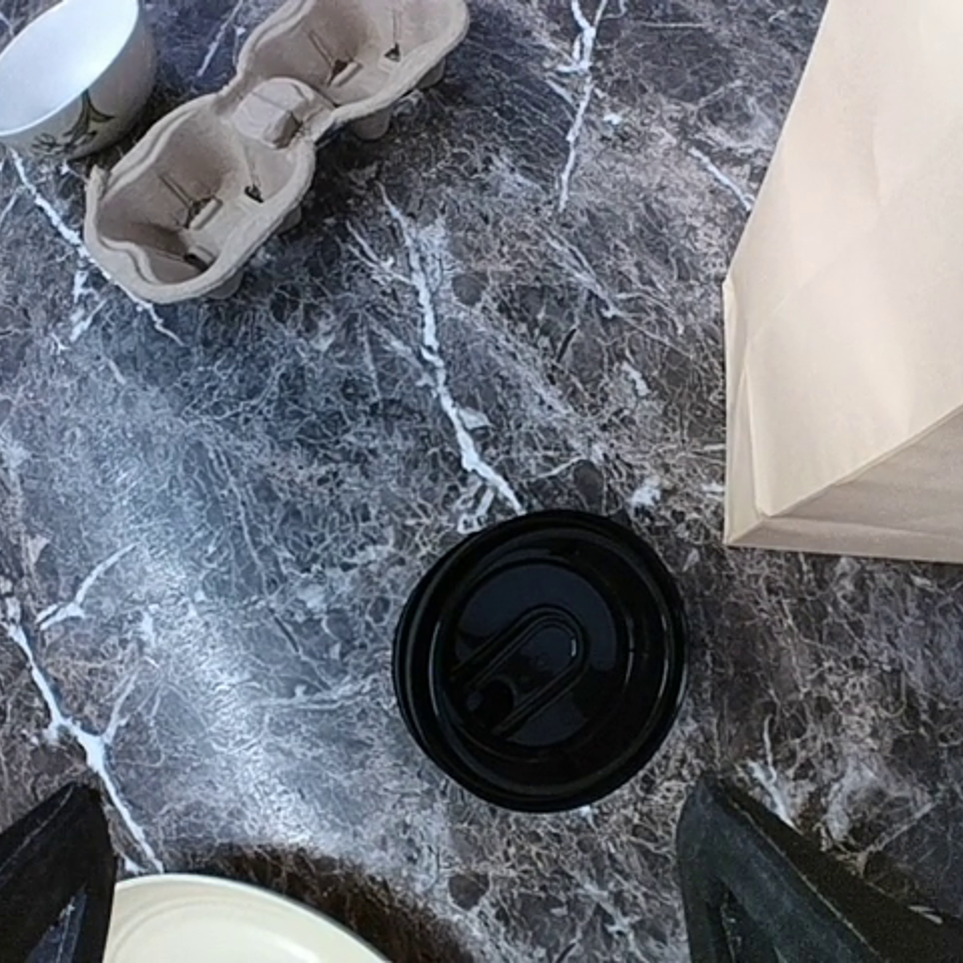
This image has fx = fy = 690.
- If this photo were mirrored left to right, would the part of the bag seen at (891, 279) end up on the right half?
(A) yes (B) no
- (B)
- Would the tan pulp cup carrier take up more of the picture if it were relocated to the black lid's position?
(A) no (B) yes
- (B)
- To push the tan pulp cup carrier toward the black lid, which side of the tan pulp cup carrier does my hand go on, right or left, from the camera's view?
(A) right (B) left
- (B)
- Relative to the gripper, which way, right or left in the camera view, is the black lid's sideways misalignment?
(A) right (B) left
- (A)
